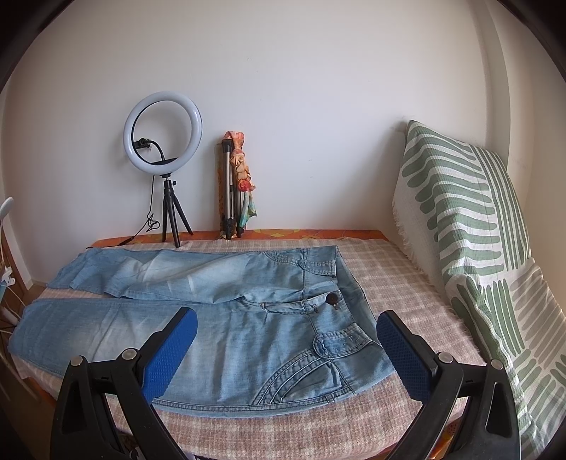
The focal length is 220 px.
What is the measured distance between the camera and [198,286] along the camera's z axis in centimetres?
41.8

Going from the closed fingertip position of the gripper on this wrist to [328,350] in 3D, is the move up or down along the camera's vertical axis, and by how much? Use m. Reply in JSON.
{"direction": "down", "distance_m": 0.129}

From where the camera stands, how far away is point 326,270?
19.50 inches

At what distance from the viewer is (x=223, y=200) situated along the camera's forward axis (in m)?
0.665

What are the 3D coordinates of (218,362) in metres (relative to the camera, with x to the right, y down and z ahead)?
(-0.102, 0.180, 0.286)

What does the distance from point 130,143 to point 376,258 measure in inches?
31.79

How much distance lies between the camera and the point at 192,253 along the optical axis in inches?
22.19

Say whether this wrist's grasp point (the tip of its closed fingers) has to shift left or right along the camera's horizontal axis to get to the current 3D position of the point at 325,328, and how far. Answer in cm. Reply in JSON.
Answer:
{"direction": "right", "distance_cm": 6.7}

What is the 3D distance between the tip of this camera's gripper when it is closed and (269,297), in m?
0.290

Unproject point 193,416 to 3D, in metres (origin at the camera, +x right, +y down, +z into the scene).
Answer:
(-0.127, 0.238, 0.210)

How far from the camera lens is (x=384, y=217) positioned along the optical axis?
774 mm

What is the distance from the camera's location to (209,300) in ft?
1.307

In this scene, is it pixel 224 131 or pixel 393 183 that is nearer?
pixel 224 131

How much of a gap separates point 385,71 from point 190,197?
80.0 centimetres

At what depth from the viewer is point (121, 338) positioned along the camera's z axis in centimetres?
28.5

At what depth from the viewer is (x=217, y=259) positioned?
510 millimetres

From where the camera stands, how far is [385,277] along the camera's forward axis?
21.24 inches

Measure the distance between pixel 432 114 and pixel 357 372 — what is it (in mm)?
881

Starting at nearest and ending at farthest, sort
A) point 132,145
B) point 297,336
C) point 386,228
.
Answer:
point 297,336 < point 132,145 < point 386,228

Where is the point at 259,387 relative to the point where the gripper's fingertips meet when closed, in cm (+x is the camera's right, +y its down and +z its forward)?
(-3.7, 16.4, 12.5)

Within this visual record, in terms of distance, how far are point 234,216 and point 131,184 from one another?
0.407 meters

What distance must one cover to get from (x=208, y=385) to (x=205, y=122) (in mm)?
659

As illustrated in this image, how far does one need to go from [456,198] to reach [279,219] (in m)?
0.596

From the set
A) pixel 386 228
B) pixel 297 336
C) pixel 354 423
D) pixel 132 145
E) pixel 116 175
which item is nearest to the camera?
pixel 354 423

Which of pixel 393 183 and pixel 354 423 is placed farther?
pixel 393 183

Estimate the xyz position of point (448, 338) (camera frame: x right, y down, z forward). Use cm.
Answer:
(35.9, 21.0, 34.8)
